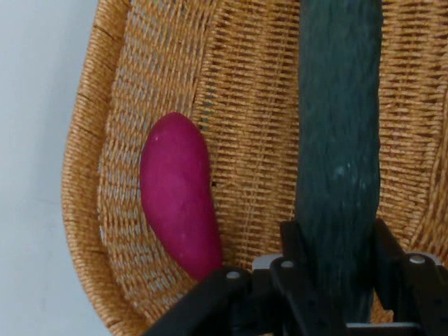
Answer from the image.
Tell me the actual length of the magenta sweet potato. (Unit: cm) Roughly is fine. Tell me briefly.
Estimated 11 cm.
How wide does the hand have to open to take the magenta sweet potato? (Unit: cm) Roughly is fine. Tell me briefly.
Around 4 cm across.
